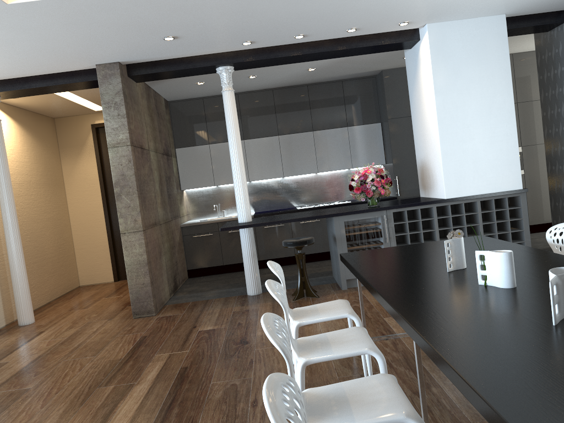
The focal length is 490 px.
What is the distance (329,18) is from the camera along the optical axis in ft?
16.6

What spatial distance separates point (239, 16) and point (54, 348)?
12.4 ft

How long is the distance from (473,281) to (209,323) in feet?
10.7

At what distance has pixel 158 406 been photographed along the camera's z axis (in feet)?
10.7

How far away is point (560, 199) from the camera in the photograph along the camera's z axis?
260 inches

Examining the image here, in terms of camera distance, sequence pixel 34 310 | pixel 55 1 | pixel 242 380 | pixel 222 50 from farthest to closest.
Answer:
1. pixel 34 310
2. pixel 222 50
3. pixel 55 1
4. pixel 242 380

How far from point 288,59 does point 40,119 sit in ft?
14.7

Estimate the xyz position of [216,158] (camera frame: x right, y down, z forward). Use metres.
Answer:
(-1.12, -0.91, 8.38)

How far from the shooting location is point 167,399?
335cm

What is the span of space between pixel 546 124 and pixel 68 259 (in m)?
7.75

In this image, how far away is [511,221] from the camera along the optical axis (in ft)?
20.3

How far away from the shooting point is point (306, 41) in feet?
19.0

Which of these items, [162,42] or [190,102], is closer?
[162,42]

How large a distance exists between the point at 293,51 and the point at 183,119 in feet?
9.90

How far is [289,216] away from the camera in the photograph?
6.29 metres

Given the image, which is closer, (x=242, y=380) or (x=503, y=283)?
(x=503, y=283)

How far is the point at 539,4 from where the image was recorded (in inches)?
217

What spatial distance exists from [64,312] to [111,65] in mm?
3394

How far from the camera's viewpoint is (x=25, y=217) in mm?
7107

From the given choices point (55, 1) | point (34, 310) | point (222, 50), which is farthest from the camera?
point (34, 310)

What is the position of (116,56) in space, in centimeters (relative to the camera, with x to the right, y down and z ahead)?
(-184, -172, 542)

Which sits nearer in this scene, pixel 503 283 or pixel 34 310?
pixel 503 283

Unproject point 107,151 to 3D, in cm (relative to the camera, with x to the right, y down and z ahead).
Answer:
(-309, -107, 867)
